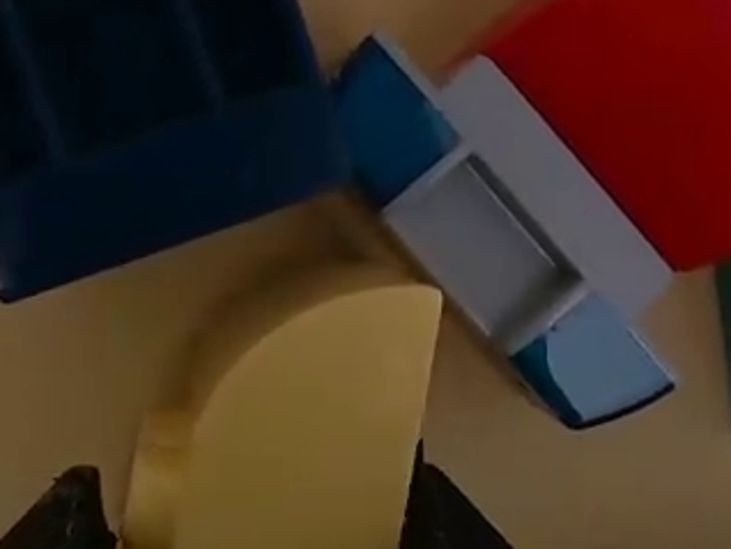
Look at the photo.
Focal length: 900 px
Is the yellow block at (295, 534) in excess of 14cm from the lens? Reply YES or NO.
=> NO
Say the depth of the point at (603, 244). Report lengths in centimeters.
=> 9.8cm
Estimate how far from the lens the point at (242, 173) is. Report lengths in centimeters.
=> 7.5cm
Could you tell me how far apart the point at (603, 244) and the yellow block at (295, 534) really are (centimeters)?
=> 4.4cm
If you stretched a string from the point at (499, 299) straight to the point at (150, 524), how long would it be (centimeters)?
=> 4.4cm
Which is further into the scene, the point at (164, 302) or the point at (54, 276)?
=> the point at (164, 302)
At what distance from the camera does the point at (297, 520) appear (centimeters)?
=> 8.1cm
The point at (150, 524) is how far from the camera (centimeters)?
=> 8.2cm
